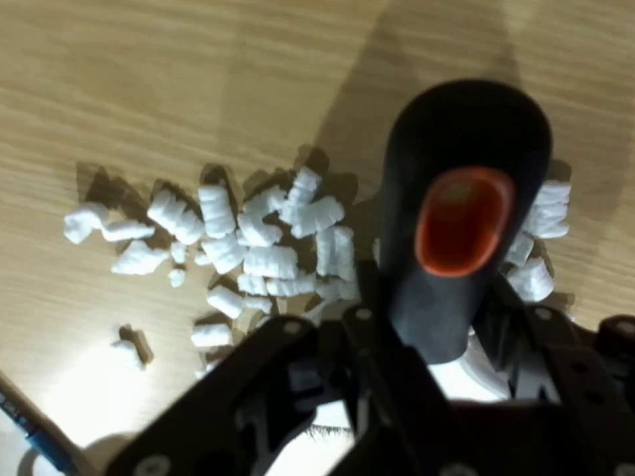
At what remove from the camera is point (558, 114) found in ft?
0.808

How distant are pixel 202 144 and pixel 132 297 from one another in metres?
0.112

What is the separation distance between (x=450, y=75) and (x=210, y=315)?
200 millimetres

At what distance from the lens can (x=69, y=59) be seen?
0.249 m

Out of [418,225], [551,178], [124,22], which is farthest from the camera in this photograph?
[551,178]

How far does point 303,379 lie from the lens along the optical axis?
0.381 ft

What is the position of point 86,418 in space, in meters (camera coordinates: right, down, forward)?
(-0.165, 0.130, 0.353)

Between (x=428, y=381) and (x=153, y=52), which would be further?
(x=153, y=52)

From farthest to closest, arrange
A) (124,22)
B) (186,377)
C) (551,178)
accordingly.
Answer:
(186,377) > (551,178) > (124,22)

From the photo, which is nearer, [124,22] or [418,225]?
[418,225]

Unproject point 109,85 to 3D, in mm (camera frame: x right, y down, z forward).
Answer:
(-106, -78, 253)

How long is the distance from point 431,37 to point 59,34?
18.2 centimetres

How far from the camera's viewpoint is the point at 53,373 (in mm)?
338

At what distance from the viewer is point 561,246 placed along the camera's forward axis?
0.276 meters

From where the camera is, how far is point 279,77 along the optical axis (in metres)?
0.247

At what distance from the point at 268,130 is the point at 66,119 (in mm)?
107

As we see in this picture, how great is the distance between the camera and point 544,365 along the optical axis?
0.319ft

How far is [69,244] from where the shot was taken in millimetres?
294

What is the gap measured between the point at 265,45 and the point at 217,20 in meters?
0.025

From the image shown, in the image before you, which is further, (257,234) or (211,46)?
(257,234)

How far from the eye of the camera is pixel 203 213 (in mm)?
275

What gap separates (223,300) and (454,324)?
18.6 cm

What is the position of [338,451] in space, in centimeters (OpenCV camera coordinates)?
(1.5, 15.6, 35.3)
